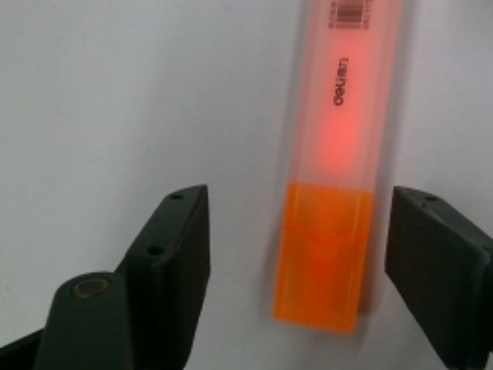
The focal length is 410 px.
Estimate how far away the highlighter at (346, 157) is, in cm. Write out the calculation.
Real span: about 2.4 cm
Endpoints: (292, 151), (378, 162)
Apparent span = sqrt((378 - 292)^2 + (162 - 151)^2) = 87 px
Distance = focal length * real span / apparent span = 410 * 2.4 / 87 = 11.3 cm
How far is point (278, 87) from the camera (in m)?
0.127
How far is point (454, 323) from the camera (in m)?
0.076
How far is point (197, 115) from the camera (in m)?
0.134
